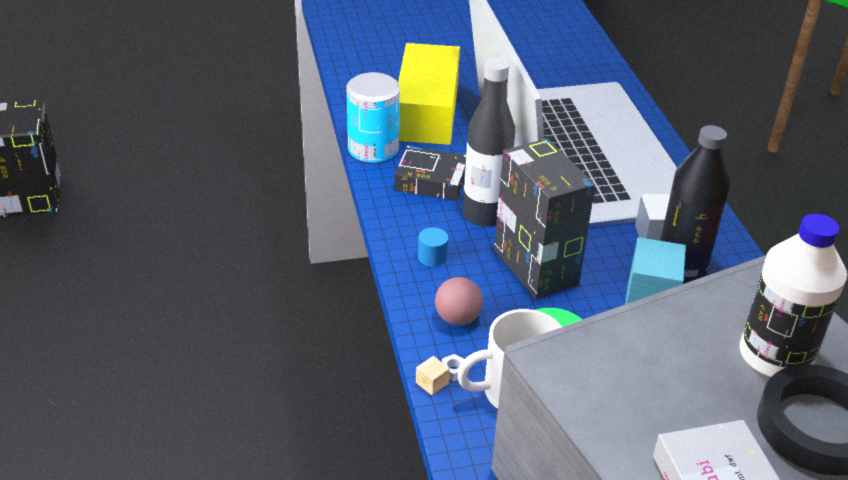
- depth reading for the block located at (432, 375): 4 feet
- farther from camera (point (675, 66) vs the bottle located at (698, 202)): point (675, 66)
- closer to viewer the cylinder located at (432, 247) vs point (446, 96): the cylinder located at (432, 247)
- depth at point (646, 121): 5 feet
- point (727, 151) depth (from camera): 9 feet
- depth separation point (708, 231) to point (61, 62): 5 feet
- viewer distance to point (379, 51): 6 feet
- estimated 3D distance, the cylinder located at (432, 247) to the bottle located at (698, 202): 1 foot
